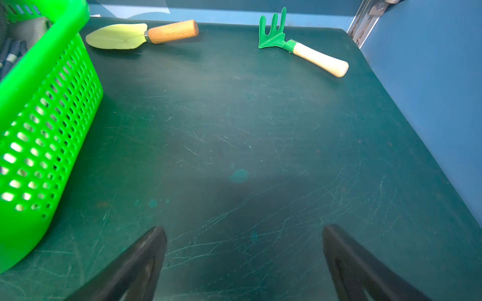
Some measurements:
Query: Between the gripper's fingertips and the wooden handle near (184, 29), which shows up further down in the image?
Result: In the image, the gripper's fingertips appear further down.
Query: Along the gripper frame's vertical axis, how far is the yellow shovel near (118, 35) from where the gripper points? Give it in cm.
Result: The TCP, moving up or down in the gripper's frame to center on the yellow shovel near (118, 35), needs to go 11.8 cm up.
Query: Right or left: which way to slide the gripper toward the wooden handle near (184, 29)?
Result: Should be left.
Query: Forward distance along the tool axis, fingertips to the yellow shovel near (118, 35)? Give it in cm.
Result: About 28.9 cm, forward only.
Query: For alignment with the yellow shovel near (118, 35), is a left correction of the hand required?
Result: yes
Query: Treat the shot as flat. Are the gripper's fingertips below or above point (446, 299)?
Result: The gripper's fingertips appear above point (446, 299) in the shot.
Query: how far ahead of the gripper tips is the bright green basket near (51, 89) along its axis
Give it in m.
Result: Something like 0.080 m.
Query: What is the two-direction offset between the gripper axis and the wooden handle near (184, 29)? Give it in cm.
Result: To center the wooden handle near (184, 29) on the tool axis, the gripper moves 9.3 cm to the left and 12.4 cm up.
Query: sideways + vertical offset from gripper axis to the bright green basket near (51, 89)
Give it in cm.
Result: Move the gripper 15.7 cm to the left and 6.5 cm up.
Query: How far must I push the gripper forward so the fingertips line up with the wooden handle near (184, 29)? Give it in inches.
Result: Close to 10.4 in.
